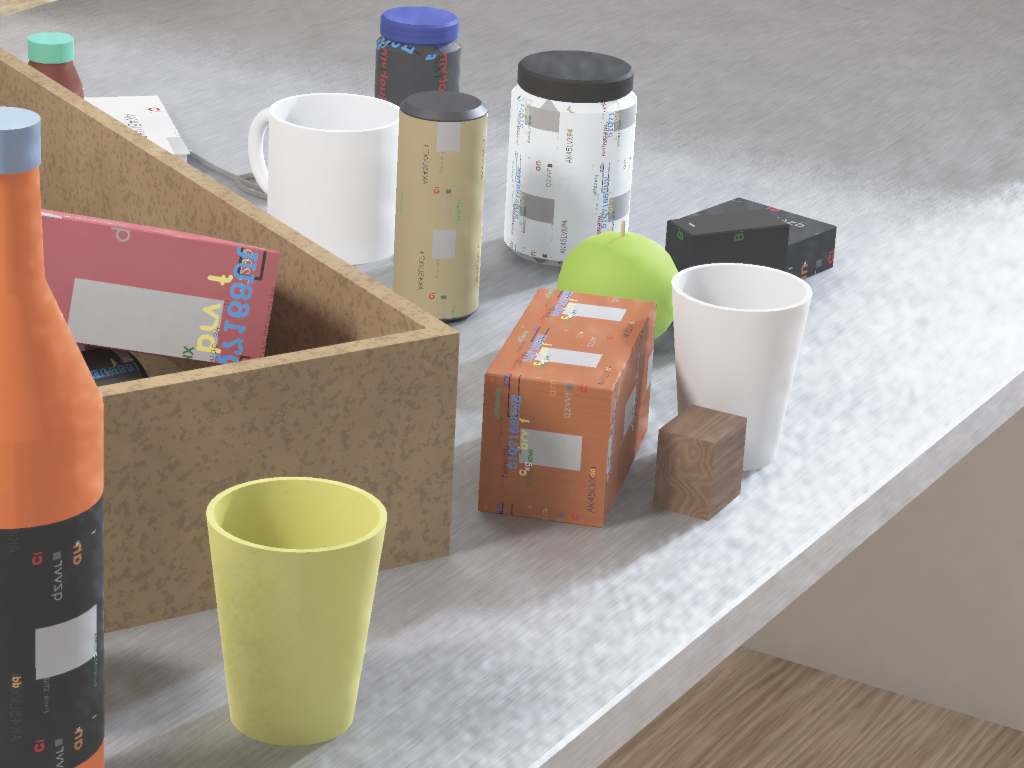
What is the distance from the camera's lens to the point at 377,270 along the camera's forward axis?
1816 mm

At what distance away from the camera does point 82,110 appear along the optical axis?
1695 mm

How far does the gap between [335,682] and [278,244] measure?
1.122ft

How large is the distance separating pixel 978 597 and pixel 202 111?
3.583 feet

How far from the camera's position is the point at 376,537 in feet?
3.994

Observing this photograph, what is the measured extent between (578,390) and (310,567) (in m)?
0.281

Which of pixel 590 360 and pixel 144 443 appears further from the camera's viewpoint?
pixel 590 360

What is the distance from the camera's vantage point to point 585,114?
179.6cm

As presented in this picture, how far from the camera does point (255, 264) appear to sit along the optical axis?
1.395m

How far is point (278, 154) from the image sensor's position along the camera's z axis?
1812 mm

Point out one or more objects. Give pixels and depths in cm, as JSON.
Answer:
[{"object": "jar", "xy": [568, 152], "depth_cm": 180.5}, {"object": "box", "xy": [566, 407], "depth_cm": 144.9}]

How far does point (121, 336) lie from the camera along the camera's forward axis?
1.377m

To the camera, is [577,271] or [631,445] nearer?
[631,445]

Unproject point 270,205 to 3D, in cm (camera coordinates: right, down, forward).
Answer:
(-15.6, -11.5, 183.4)

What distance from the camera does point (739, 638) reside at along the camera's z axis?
55.60 inches

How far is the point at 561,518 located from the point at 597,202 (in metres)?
0.397

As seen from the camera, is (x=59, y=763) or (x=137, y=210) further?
(x=137, y=210)

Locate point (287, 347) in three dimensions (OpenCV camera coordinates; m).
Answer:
(-0.120, -0.019, 1.517)
